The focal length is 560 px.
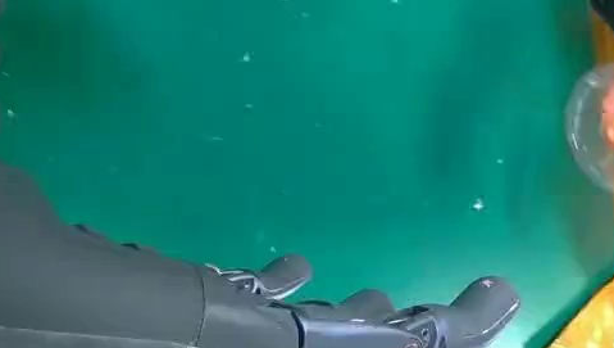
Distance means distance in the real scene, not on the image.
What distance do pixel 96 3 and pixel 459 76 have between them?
0.507ft

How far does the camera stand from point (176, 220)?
0.216 m

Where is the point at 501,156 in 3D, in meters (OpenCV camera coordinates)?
(0.104, -0.009, 0.285)

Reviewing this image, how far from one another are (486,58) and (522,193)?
3.48 inches

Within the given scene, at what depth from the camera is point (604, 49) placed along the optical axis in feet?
0.961

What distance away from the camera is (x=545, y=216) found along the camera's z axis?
319mm

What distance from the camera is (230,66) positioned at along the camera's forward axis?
0.667 feet

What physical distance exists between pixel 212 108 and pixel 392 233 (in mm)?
111

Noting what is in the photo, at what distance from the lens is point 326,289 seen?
263mm

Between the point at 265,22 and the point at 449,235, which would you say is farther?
the point at 449,235

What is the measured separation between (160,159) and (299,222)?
0.217 feet

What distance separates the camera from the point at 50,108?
0.184m

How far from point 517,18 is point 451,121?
5.9cm

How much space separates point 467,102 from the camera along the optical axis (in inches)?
10.24

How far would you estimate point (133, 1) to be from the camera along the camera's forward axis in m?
0.183

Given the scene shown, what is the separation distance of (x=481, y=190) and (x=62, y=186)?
0.196 meters

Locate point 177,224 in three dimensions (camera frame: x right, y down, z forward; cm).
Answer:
(-4.8, 1.9, 21.7)

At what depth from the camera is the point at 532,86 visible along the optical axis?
27.7 centimetres

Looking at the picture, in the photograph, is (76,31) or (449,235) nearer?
(76,31)

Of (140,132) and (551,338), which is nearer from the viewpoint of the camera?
(140,132)

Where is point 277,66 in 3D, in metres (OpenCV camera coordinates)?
(-0.010, -0.041, 0.211)
